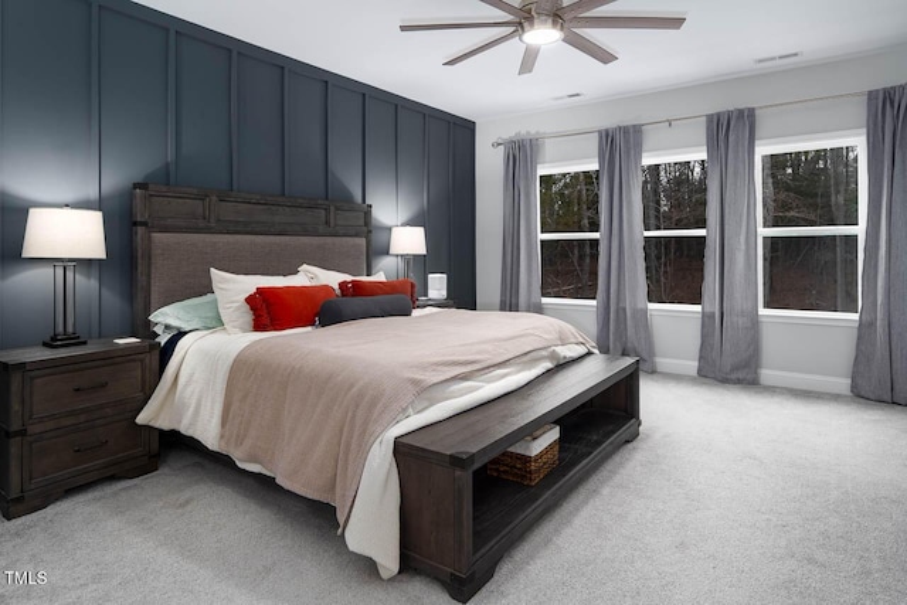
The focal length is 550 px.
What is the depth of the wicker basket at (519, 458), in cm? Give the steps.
Edge pixels: (488, 474), (559, 427)
Real size ≈ 37.2 cm
Size in pixels = √((559 - 488)² + (474 - 427)²) = 85 px
Depth = focal length · real size / size in pixels = 550 · 37.2 / 85 = 240.7 cm
